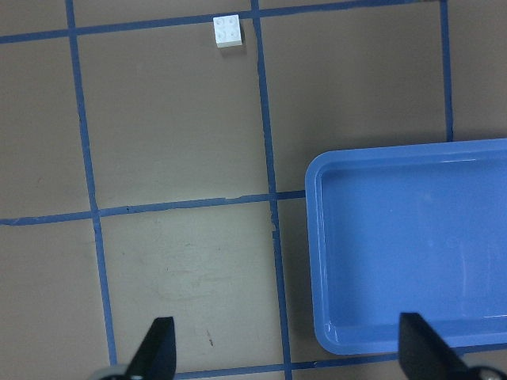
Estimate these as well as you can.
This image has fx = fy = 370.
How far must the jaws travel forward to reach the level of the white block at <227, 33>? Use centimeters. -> 32.3 centimeters
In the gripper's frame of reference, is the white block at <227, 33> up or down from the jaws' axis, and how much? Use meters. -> 0.219 meters up
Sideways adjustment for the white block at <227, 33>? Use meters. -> 0.050 meters left
